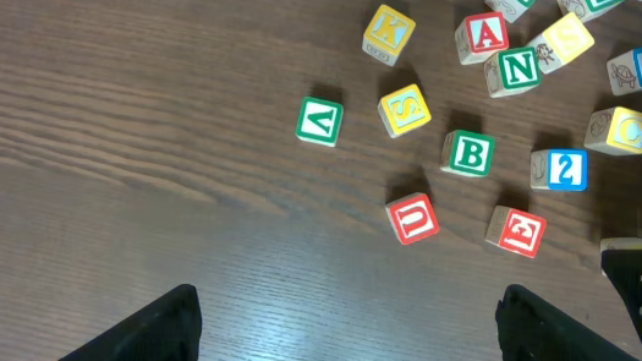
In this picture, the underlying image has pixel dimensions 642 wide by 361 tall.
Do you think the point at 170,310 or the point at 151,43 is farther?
the point at 151,43

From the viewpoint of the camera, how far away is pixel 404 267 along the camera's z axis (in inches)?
12.63

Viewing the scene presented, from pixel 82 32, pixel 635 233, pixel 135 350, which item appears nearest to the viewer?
pixel 135 350

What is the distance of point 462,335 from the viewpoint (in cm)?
31.8

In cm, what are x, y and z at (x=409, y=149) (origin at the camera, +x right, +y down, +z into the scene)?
(7.2, -2.5, 32.0)

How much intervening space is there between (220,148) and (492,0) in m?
0.25

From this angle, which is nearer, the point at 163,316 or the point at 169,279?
the point at 163,316

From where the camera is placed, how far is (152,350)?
0.250 feet

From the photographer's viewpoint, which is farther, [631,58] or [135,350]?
[631,58]

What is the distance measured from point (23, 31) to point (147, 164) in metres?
0.15

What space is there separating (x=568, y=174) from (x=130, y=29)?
1.200ft

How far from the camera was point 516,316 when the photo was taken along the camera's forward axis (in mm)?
84

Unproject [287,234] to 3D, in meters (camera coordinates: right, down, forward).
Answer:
(-0.026, 0.043, 0.326)

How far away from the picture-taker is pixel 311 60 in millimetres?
325

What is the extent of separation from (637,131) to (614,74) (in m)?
0.06

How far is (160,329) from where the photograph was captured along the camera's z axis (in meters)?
0.08

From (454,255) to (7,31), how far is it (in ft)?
1.35

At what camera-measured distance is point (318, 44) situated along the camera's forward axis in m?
0.32

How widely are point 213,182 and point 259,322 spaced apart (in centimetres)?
11.9

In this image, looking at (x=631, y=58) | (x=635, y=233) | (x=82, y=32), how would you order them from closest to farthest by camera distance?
(x=631, y=58)
(x=635, y=233)
(x=82, y=32)

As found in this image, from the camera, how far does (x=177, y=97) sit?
1.087 feet

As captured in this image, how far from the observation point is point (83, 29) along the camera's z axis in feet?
1.10

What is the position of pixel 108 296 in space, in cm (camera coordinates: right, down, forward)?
(-17.2, 9.4, 33.5)
